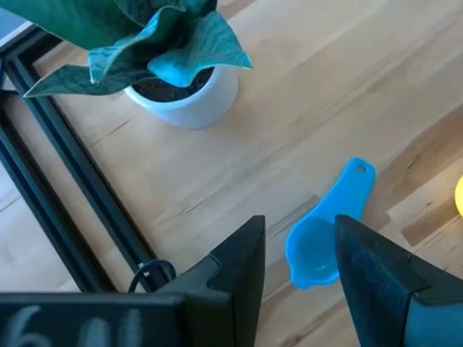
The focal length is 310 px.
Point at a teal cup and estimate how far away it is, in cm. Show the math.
Location: (323, 244)
Edges: (300, 287), (351, 158)
Apparent span = sqrt((351 - 300)**2 + (287 - 158)**2) = 139 px
True span ~ 13.6 cm
Distance = focal length * true span / apparent span = 310 * 13.6 / 139 = 30.3 cm
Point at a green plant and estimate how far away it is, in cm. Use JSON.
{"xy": [178, 95], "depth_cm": 26.9}
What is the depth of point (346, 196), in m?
0.299
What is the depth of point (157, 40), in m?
0.197
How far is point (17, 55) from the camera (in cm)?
33.2
